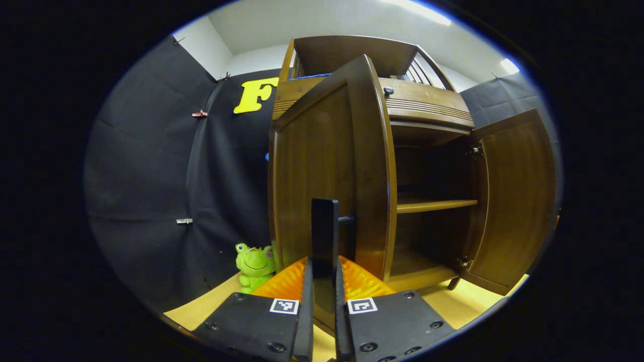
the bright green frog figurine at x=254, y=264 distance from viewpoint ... 42.0 cm
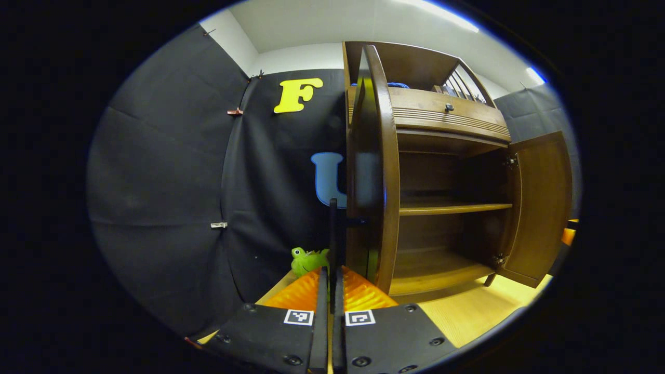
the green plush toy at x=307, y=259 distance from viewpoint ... 47.8 cm
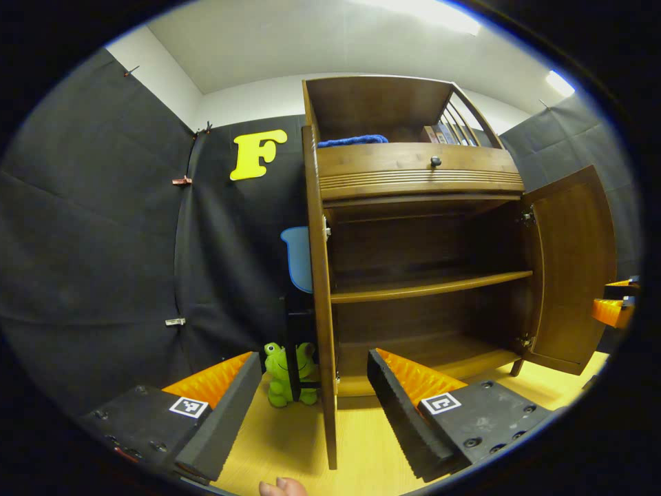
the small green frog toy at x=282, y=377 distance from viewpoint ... 48.5 cm
